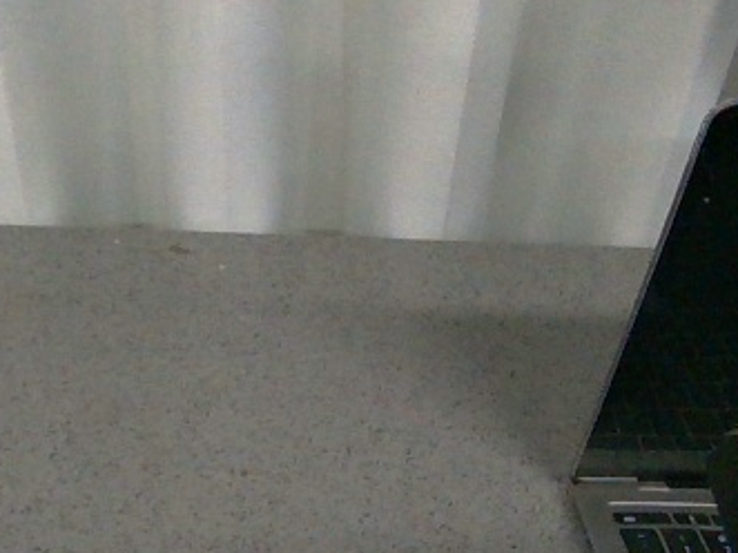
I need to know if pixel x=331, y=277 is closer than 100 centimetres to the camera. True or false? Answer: True
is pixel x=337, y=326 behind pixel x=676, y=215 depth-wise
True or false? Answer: True
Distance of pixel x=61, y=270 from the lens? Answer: The depth is 56.6 centimetres.
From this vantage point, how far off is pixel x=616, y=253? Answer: Approximately 65.7 centimetres.
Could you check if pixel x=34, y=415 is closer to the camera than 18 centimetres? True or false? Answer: False
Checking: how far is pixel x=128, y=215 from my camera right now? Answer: Roughly 62.7 centimetres from the viewpoint.
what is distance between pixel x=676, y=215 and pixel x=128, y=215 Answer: I get 40.3 centimetres.
